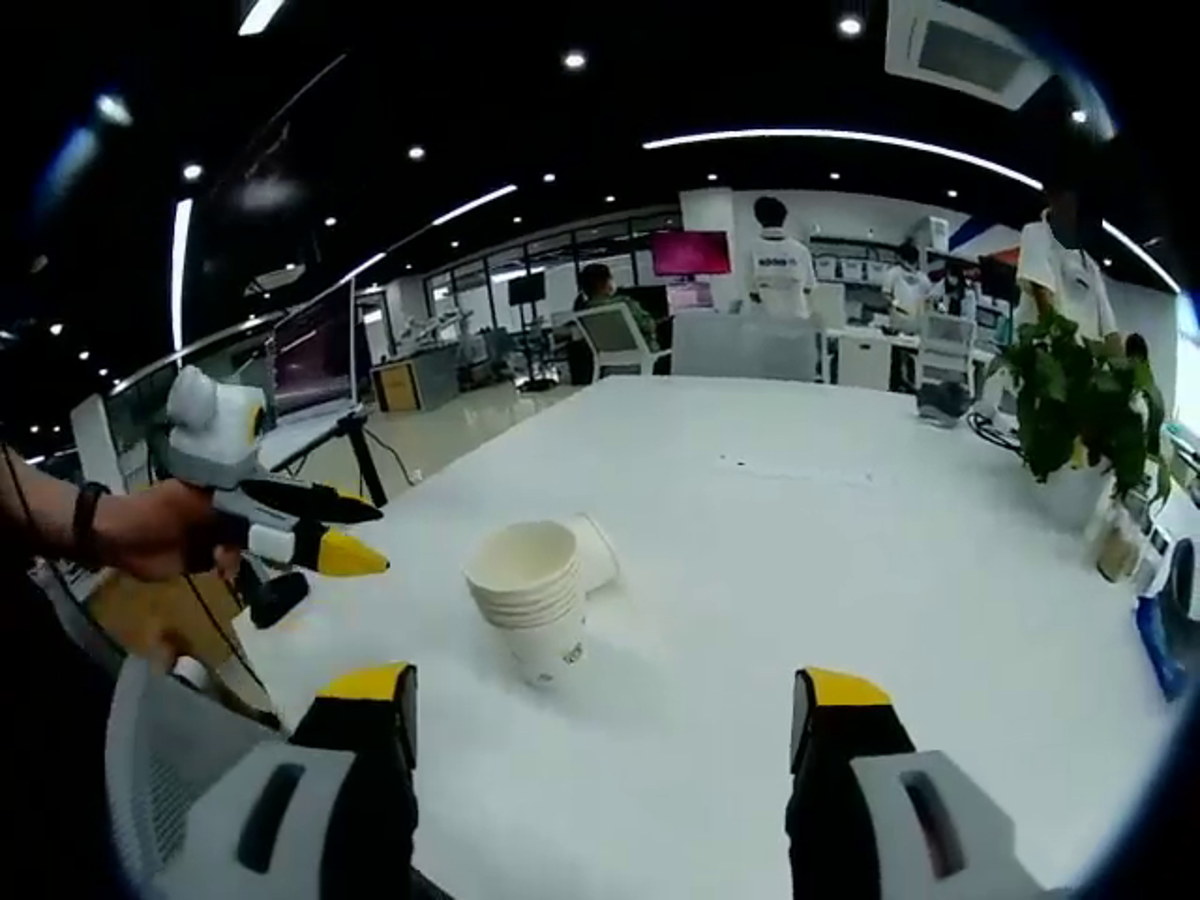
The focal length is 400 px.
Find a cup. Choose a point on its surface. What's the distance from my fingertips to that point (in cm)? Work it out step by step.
Where the fingertips would meet: pixel (634, 642), depth ≈ 12.8 cm
Cup: pixel (593, 548), depth ≈ 33.7 cm
Forward = object depth − fingertip depth = 33.7 − 12.8 = 20.9 cm
Right of the fingertips ≈ -1.8 cm
Down from the fingertips ≈ 0.2 cm
Straight-line distance = √(forward² + right² + down²) = √(20.9² + (-1.8)² + 0.2²) = 21.0 cm
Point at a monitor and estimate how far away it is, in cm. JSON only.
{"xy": [677, 252], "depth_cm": 250.3}
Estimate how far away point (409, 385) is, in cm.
420.8
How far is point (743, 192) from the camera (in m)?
3.507
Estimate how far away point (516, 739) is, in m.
0.228
